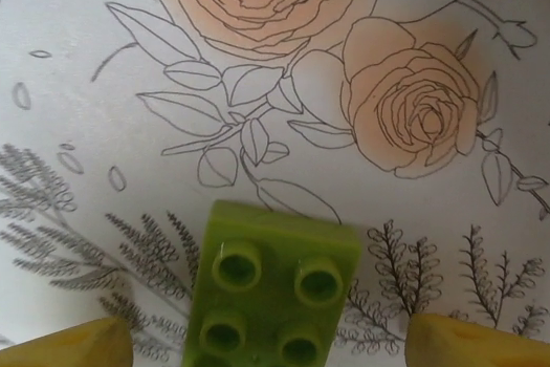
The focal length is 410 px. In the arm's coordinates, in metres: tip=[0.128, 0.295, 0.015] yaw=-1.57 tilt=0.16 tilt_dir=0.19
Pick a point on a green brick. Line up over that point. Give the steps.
Green brick: at (271, 295)
Spot straight below the gripper: (269, 335)
Offset right in the picture ≈ 0.001 m
Offset up in the picture ≈ 0.014 m
Picture right, in the arm's axes = (cos(yaw), sin(yaw)) = (cos(-1.57), sin(-1.57)) = (0.001, -1.000)
Picture up, in the arm's axes = (-sin(yaw), cos(yaw)) = (1.000, 0.001)
Move = offset right × picture right + offset up × picture up = 0.001 × (0.001, -1.000) + 0.014 × (1.000, 0.001) = (0.014, -0.001) m
Target = tip + move = (0.128, 0.295) + (0.014, -0.001) = (0.142, 0.294) m
Length of the move = √(0.014² + (-0.001)²) = 0.014 m
Lined up to begin with (within 0.02 m)? 0.014 < 0.02, so yes
